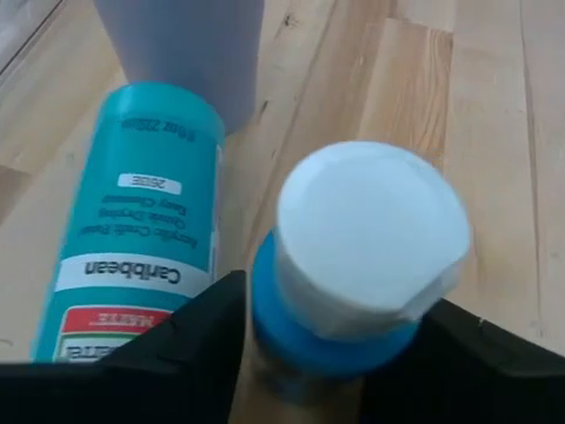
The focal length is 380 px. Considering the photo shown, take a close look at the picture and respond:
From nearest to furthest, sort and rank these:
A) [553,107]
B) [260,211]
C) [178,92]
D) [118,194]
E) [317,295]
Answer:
1. [317,295]
2. [118,194]
3. [178,92]
4. [260,211]
5. [553,107]

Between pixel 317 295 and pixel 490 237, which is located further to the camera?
pixel 490 237

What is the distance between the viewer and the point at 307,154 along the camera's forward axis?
0.181 metres

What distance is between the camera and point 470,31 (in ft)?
0.795

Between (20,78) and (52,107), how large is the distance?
2.9cm

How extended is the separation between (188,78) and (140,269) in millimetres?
82

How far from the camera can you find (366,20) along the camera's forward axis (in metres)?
0.240

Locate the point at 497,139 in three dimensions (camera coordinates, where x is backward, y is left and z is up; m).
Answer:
(-0.196, -0.111, 0.037)

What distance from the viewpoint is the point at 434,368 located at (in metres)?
0.074

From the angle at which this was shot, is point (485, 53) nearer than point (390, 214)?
No

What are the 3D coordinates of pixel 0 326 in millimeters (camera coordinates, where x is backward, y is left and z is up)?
(-133, 100, -41)

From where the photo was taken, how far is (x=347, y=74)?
0.213 meters

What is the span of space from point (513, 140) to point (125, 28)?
0.615 feet

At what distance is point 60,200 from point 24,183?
2.0cm

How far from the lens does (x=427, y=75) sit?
0.217m

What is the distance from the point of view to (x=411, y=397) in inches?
3.34

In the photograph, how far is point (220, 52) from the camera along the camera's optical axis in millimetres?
142
